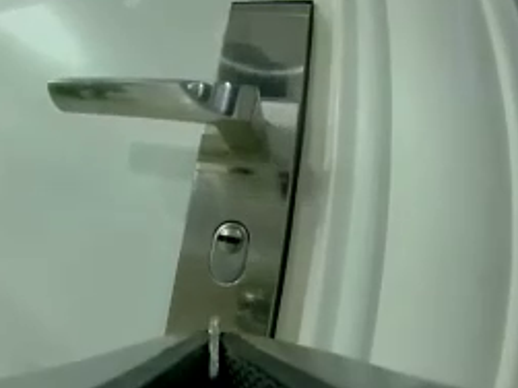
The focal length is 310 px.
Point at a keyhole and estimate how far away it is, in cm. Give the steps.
Pixel: (228, 250)
Opposite edges: (230, 221), (230, 285)
Apparent span = 285 − 221 = 64 px
Actual span ≈ 4.0 cm
Depth = focal length × actual span / apparent span = 310 × 4.0 / 64 = 19.4 cm
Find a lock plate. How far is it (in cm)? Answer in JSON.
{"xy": [250, 145], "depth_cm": 19.7}
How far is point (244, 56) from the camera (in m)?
0.232
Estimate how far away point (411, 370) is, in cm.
12.7
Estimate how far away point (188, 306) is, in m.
0.193
